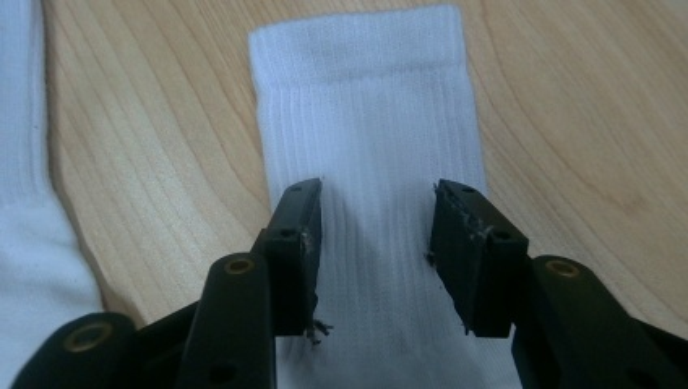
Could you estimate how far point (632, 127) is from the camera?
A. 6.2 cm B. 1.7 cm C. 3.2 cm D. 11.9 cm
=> D. 11.9 cm
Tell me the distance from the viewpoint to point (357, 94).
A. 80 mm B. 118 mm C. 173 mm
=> B. 118 mm
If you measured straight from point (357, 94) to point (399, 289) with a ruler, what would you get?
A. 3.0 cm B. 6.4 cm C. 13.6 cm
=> B. 6.4 cm
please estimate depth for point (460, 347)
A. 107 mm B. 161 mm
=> A. 107 mm
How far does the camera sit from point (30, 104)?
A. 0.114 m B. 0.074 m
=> A. 0.114 m
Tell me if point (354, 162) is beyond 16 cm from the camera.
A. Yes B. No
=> B. No
